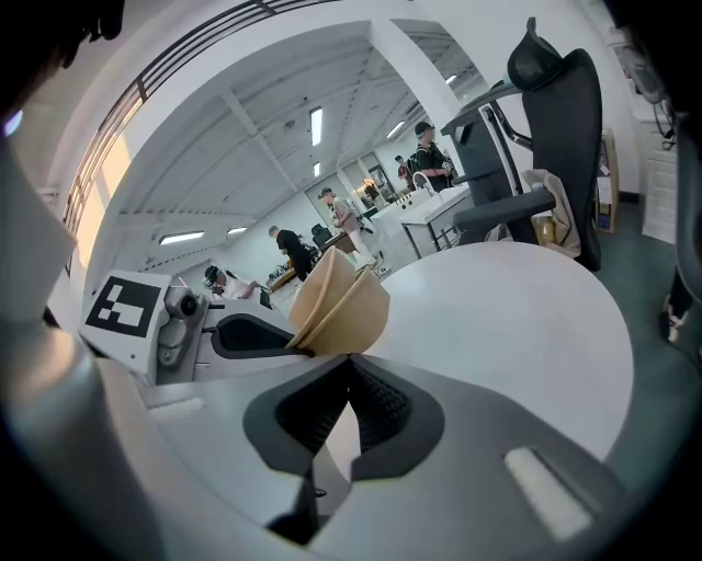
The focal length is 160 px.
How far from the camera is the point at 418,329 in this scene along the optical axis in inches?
10.92

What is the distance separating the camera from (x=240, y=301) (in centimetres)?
16.4

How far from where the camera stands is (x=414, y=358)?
0.235m

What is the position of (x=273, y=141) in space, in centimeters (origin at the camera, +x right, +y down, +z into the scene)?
(-143.3, -249.6, 240.1)

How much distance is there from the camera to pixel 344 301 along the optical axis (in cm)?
14.2

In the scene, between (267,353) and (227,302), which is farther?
(227,302)

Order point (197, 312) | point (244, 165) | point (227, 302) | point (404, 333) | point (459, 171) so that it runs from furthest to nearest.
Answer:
point (244, 165) > point (459, 171) > point (404, 333) > point (227, 302) > point (197, 312)

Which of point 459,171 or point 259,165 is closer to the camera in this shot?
point 459,171

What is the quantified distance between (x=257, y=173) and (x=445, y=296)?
4291 millimetres

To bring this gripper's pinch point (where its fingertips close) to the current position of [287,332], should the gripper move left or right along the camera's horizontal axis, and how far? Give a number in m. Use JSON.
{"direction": "left", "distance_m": 0.056}

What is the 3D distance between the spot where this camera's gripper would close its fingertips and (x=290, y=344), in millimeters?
60

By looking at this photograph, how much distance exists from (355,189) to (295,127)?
283.4 centimetres

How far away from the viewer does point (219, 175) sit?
7.397ft

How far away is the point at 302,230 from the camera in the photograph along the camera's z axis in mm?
5147

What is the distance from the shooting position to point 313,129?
7.593 feet

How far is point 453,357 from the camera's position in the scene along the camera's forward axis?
0.651 ft

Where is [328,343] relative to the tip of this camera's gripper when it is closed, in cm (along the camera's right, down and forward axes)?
(-1.4, 0.8, 3.7)

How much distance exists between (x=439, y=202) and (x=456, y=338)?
1.440 m

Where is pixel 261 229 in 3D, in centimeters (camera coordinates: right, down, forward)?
(-296.5, -156.1, 499.9)

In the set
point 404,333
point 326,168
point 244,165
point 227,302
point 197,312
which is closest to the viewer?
point 197,312

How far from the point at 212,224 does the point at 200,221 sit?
23.18 inches

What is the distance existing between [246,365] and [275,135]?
11.797 ft

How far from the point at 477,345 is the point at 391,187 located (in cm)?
569.8

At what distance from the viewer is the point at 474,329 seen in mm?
211

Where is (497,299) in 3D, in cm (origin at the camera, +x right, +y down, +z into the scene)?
(23.9, 3.8, 21.9)

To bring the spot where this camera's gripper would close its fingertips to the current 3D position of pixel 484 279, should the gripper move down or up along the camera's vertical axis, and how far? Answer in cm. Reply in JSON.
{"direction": "up", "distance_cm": 4.7}
